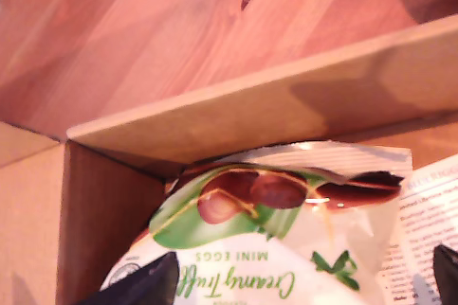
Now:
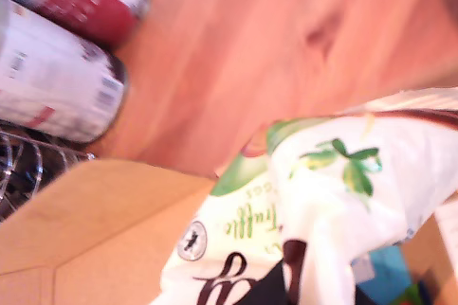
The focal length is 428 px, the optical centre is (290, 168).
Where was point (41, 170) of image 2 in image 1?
out of view
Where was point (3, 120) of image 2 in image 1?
out of view
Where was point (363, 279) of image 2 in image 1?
hidden
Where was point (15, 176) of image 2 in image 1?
out of view
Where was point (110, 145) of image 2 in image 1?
out of view
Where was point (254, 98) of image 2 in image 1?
[149, 43]
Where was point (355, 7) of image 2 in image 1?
out of view
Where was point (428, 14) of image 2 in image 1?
out of view
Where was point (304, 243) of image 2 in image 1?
moved
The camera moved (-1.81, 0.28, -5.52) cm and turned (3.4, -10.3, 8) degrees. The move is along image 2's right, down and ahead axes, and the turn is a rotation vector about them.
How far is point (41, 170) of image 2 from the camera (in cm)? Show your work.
Same point in image 1: out of view, so can't triangulate
Depth ≈ 39.2 cm
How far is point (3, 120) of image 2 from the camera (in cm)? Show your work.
Same point in image 1: out of view, so can't triangulate
Depth ≈ 38.7 cm
